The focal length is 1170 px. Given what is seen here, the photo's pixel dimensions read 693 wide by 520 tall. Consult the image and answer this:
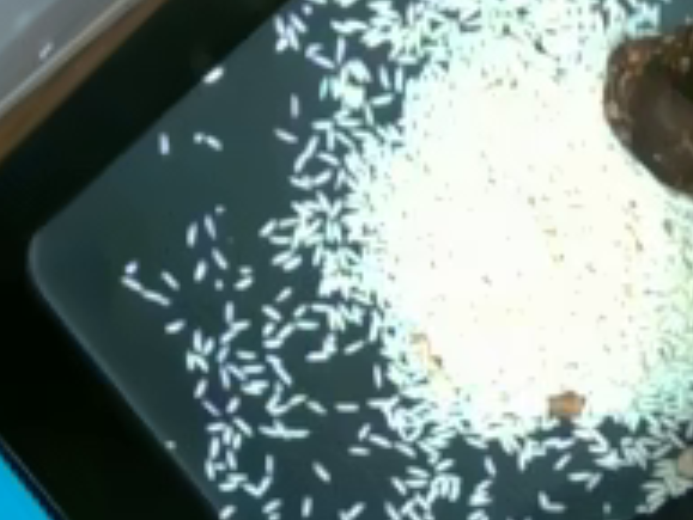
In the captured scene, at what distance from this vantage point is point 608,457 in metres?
0.308

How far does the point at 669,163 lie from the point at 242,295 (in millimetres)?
131

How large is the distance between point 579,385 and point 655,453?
2.8cm

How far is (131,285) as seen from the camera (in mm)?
349

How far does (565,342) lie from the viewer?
0.303m

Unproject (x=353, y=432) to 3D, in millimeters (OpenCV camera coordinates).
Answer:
(3, 50, 335)

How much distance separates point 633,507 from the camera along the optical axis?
0.309 meters

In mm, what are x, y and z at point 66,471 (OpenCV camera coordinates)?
(-78, 61, 337)

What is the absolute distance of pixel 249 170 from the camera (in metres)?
0.326

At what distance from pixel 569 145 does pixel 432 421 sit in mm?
87

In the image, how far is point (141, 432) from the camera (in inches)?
14.14

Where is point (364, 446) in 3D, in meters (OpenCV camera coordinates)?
(0.006, 0.054, 0.335)

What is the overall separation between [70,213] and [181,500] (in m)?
0.091

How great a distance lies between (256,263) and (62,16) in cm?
8.2

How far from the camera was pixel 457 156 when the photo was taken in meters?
0.303

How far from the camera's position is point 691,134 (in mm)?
253

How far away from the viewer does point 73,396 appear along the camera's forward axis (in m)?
0.353
